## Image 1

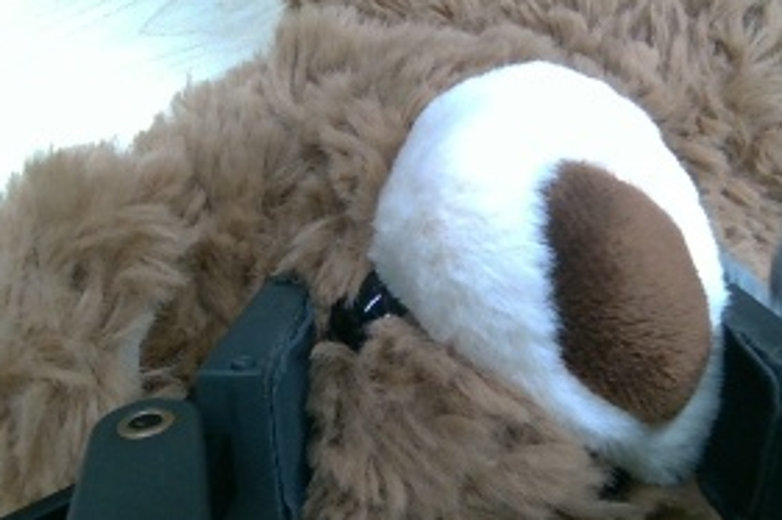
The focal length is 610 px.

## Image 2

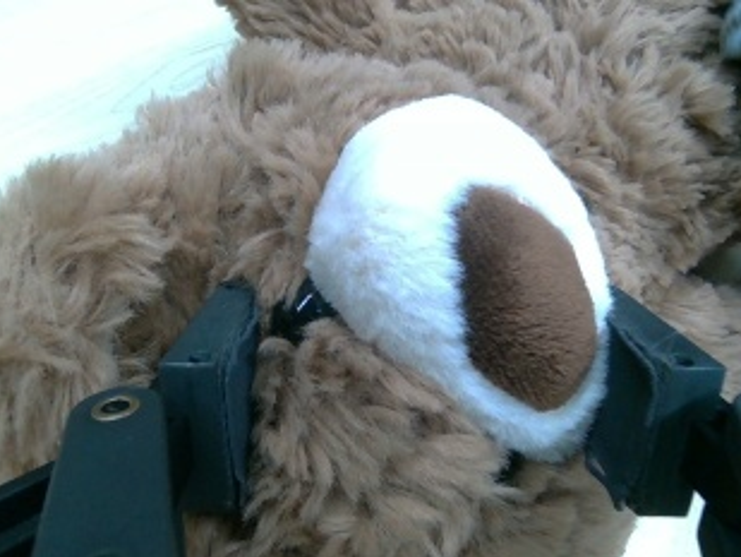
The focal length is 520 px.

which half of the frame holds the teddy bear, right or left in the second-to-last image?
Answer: Right.
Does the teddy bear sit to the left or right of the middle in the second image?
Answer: Left.
